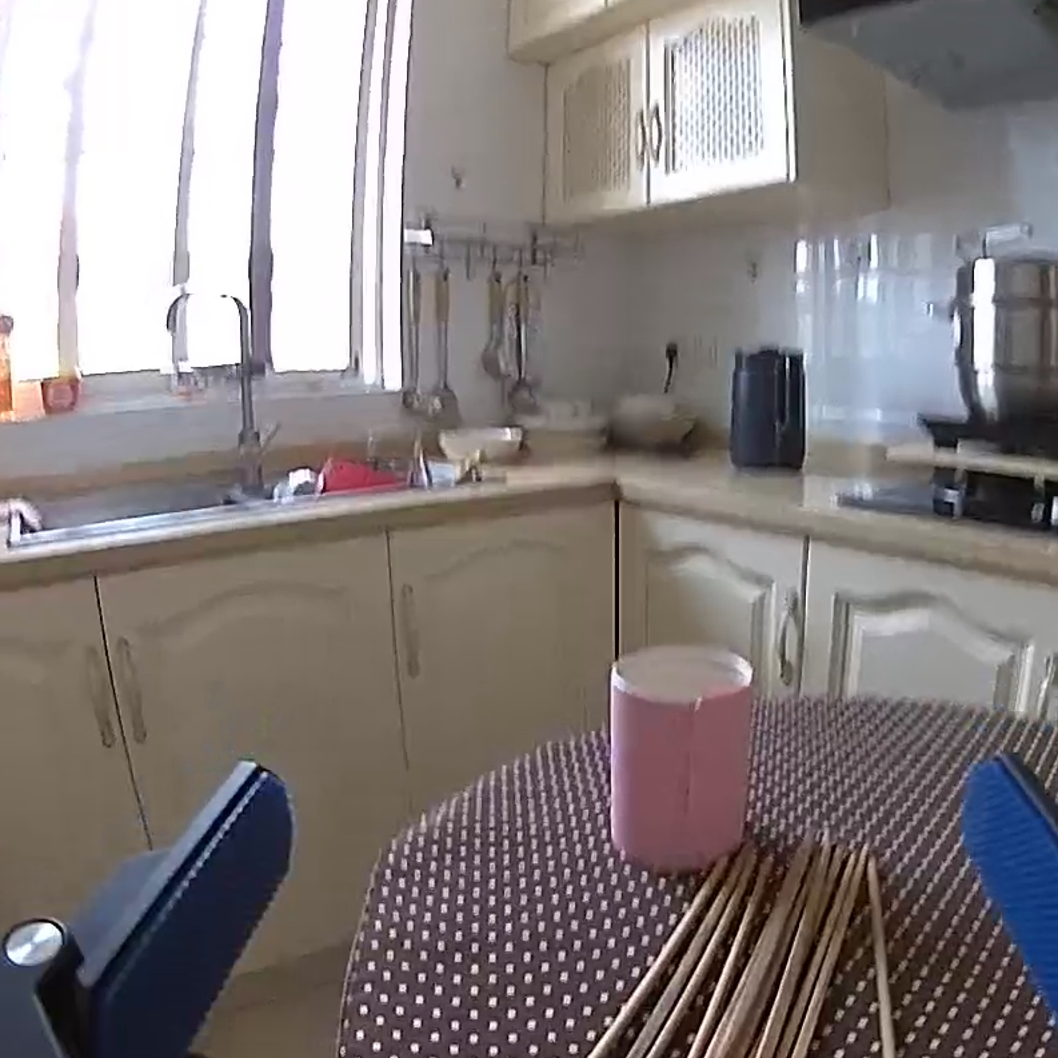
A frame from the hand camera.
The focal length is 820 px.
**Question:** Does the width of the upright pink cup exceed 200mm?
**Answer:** No.

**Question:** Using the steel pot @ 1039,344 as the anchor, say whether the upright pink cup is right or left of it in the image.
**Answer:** Left.

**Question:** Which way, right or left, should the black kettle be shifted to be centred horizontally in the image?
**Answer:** Left.

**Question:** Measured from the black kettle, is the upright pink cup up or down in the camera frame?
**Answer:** Down.

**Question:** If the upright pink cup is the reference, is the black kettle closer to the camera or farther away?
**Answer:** Farther.

